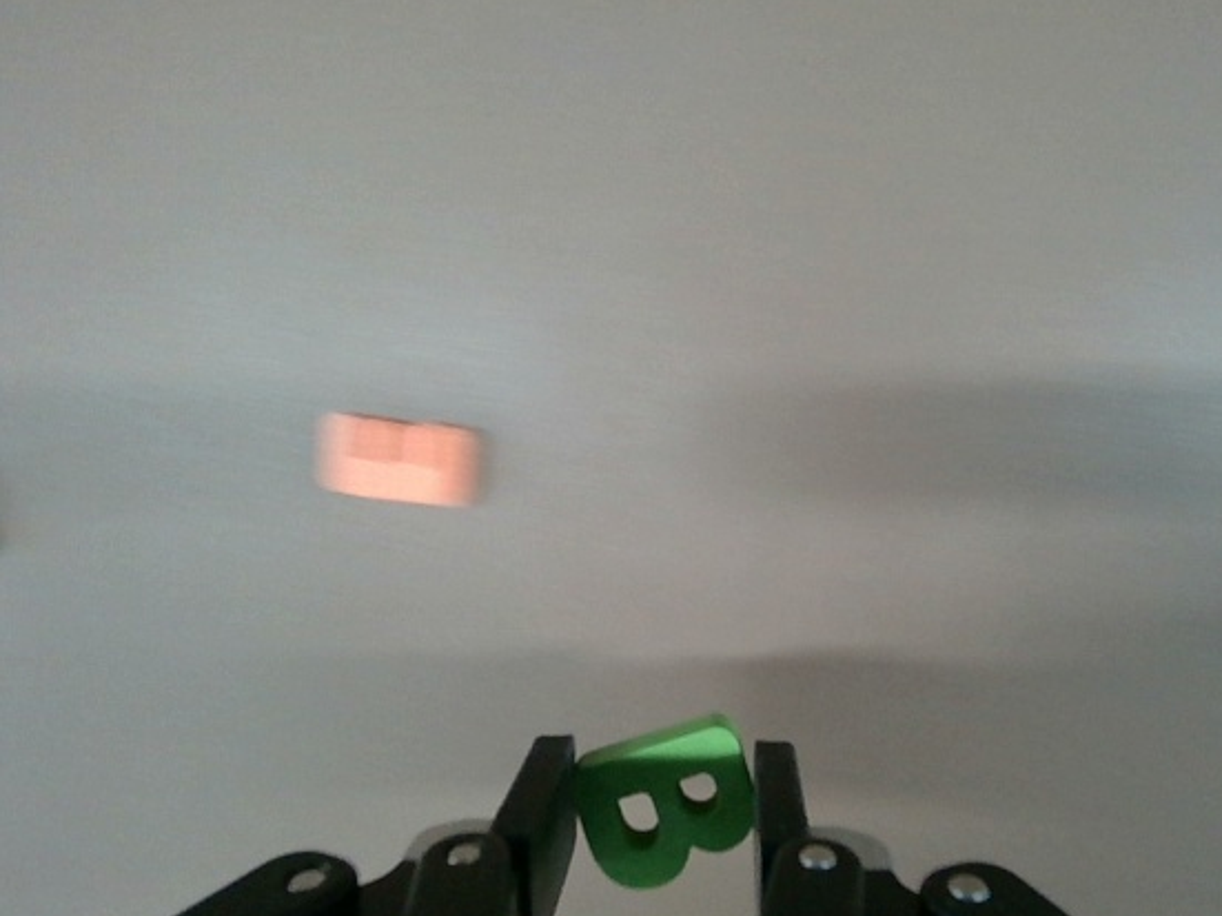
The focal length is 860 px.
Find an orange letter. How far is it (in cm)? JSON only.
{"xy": [402, 458], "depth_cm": 21.0}
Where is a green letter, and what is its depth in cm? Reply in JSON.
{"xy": [662, 799], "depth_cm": 15.5}
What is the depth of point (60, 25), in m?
0.212
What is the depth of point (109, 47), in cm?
21.2
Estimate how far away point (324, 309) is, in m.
0.215
